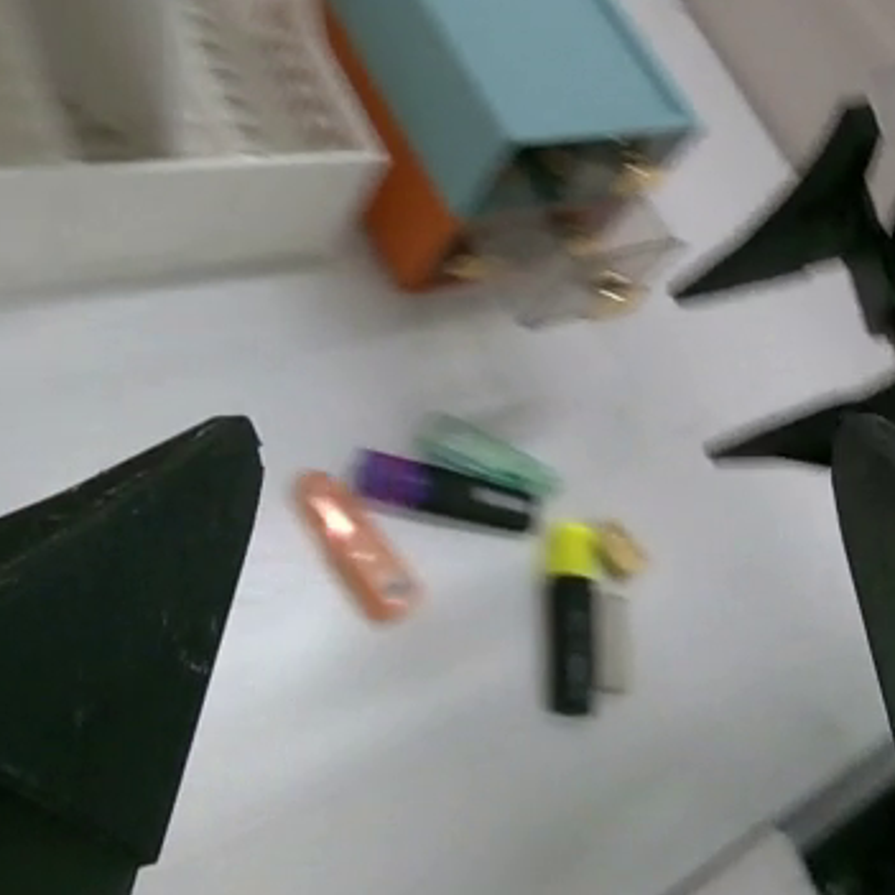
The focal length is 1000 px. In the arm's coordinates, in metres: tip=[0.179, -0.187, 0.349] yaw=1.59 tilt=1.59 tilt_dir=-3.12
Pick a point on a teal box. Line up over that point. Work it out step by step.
Teal box: pixel (506, 59)
Spot straight below the gripper: (121, 877)
Gap right in the image: about 0.072 m
Gap up in the image: about 0.388 m
Image right, in the arm's axes = (cos(yaw), sin(yaw)) = (cos(1.59), sin(1.59)) = (-0.019, 1.000)
Image up, in the arm's axes = (-sin(yaw), cos(yaw)) = (-1.000, -0.019)
Move = gap right * image right + gap up * image up = 0.072 * (-0.019, 1.000) + 0.388 * (-1.000, -0.019) = (-0.389, 0.065) m
Target = tip + move = (0.179, -0.187) + (-0.389, 0.065) = (-0.210, -0.122) m
Length of the move = sqrt((-0.389)^2 + 0.065^2) = 0.394 m
Lined up before moving (within 0.02 m)? 0.394 >= 0.02, so no
